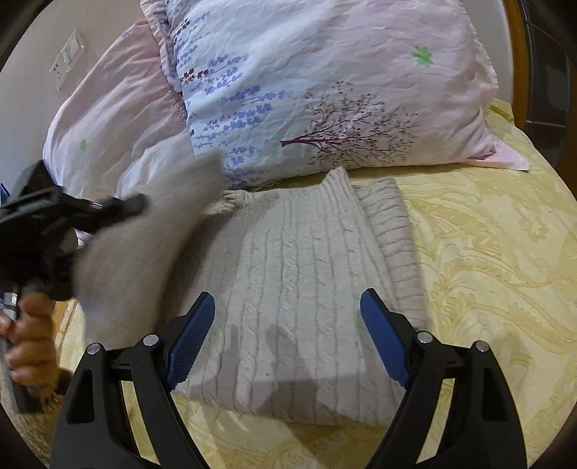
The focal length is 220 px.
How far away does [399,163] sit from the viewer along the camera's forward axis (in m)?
0.212

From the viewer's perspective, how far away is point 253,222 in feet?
0.774

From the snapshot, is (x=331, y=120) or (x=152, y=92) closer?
(x=331, y=120)

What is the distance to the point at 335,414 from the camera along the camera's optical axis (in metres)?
0.100

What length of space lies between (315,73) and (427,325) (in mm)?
224

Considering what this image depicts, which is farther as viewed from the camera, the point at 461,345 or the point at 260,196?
the point at 260,196

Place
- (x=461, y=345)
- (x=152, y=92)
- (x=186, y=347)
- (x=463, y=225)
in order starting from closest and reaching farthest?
(x=186, y=347) → (x=461, y=345) → (x=463, y=225) → (x=152, y=92)

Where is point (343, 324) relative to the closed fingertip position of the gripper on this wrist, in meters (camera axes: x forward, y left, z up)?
(0.006, -0.036, -0.024)

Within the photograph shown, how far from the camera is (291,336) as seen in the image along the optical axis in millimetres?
146

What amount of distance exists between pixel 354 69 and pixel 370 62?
1.7 centimetres

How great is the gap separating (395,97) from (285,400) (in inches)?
10.12

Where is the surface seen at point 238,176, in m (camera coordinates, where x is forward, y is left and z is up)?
(0.259, 0.060, 0.068)

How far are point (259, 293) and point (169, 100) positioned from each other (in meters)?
0.301

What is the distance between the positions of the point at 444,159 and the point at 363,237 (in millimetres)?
143

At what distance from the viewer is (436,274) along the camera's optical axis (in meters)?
0.141

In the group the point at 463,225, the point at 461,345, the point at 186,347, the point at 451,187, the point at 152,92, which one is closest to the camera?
the point at 186,347

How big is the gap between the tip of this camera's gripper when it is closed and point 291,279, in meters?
0.048

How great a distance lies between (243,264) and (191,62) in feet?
0.853

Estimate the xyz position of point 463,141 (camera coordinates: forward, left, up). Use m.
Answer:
(0.171, -0.194, 0.101)

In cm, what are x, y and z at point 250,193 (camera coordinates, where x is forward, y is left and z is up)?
(26.5, 4.6, 4.8)

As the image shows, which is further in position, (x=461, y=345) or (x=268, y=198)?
(x=268, y=198)

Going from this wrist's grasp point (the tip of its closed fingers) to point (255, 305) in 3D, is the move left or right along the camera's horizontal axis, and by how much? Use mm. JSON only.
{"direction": "left", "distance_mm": 27}

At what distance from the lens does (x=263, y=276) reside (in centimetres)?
18.6

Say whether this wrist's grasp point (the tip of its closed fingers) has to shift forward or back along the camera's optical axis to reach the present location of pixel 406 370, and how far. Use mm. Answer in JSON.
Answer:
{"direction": "back", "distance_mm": 71}

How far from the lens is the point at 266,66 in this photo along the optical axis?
0.565 feet

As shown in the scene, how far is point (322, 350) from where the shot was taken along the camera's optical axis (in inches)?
5.22

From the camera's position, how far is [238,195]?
26.8 cm
